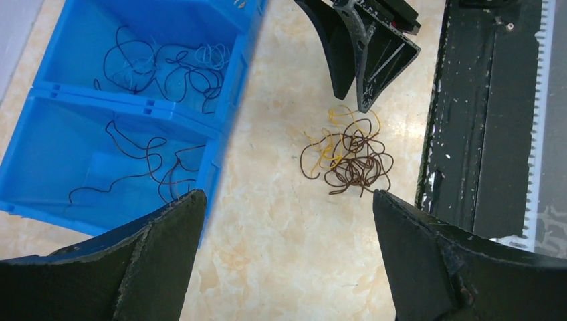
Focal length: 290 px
The TCP must translate sideways to align with the blue bin near <77, 133>, by 30.7 cm to the left.
The camera is separated from the blue bin near <77, 133> by 41.7 cm.
